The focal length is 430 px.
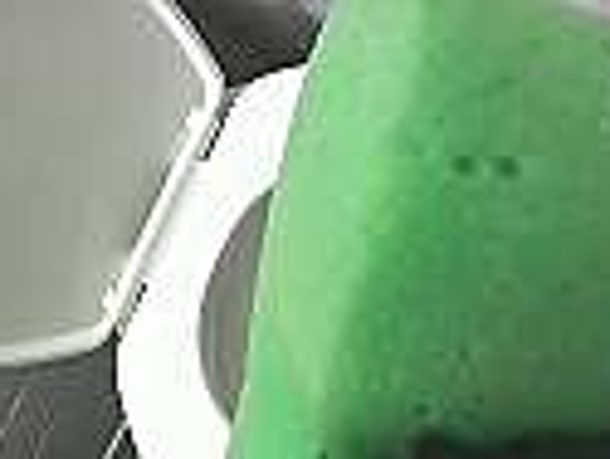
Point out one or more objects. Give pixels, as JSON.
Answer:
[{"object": "green sponge", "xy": [485, 246]}]

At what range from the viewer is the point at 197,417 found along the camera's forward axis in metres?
0.34

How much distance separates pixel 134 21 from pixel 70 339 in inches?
11.39

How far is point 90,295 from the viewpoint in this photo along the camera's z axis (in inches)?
15.65

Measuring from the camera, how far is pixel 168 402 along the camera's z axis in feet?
1.16

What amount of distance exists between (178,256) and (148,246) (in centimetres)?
3.0

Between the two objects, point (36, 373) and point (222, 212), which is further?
point (36, 373)

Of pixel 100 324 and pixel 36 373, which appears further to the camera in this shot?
pixel 36 373

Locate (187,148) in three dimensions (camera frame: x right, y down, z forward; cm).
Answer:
(-10.9, -7.5, 39.4)

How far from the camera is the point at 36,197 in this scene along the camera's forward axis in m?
0.36

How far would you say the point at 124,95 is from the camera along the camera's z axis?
0.37 metres

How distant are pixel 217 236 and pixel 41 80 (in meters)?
0.19

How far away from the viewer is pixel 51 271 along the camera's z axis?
1.231 feet

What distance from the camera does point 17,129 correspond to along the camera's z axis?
338 mm

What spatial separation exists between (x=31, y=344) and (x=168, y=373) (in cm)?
13.2

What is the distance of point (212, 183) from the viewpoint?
0.39 metres

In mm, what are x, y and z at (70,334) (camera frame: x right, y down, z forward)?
(-221, 99, 395)
